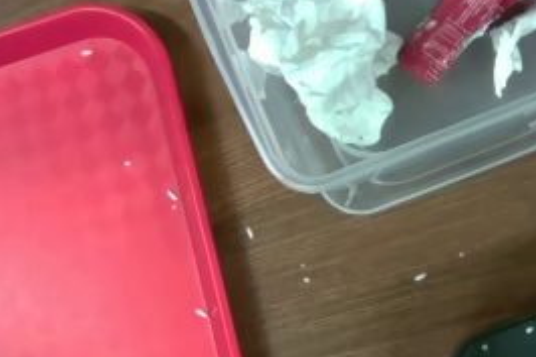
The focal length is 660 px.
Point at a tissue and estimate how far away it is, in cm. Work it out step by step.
Position in the image: (321, 45)
Edge pixels: (246, 12), (383, 9)
Span in the image = √((383 - 246)² + (12 - 9)²) = 137 px
True span ≈ 6.3 cm
Depth = focal length · true span / span in the image = 660 · 6.3 / 137 = 30.4 cm
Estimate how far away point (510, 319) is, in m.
0.318
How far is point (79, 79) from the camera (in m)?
0.360
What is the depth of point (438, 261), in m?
0.327
